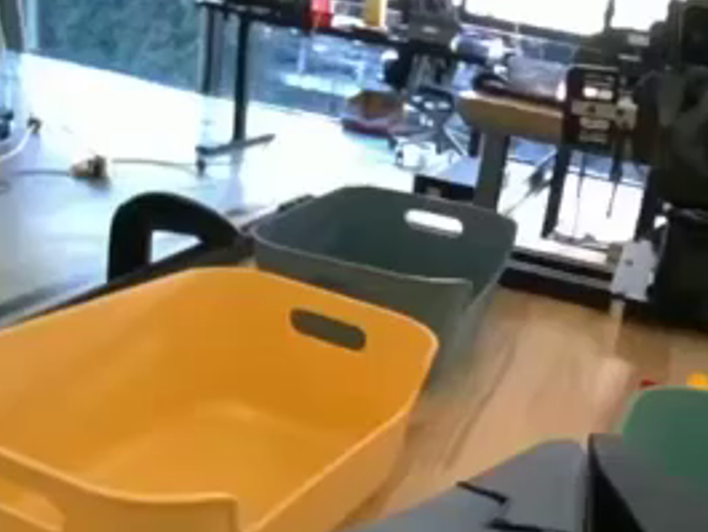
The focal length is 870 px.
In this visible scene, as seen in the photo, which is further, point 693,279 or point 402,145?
point 402,145

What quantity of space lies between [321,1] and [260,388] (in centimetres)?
363.8

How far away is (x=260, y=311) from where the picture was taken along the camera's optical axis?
18.86 inches

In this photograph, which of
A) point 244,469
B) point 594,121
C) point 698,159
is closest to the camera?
point 244,469

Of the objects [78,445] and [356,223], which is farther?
[356,223]

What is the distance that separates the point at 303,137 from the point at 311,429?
395.5 cm

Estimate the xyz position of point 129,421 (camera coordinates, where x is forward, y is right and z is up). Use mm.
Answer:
(444, -108, -77)

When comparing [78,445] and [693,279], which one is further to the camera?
[693,279]

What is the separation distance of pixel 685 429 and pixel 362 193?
366 mm

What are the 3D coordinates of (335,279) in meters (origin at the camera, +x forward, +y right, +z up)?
(0.516, -0.009, -0.008)

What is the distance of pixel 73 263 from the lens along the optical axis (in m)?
2.788

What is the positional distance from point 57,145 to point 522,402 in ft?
11.856

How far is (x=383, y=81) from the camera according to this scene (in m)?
4.145

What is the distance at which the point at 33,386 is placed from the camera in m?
0.392

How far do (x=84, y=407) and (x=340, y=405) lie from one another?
0.124 meters

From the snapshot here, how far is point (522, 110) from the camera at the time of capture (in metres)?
1.888

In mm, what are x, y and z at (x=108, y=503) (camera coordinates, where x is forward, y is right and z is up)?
(284, -76, -75)

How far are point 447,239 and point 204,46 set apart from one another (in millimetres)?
3946

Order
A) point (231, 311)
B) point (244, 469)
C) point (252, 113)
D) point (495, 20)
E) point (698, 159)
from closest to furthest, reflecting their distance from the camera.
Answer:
point (244, 469) < point (231, 311) < point (698, 159) < point (495, 20) < point (252, 113)

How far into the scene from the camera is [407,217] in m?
0.694

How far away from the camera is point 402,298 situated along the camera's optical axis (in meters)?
0.506

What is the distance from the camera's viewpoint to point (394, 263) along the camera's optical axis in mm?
696

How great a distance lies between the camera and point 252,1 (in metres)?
3.891
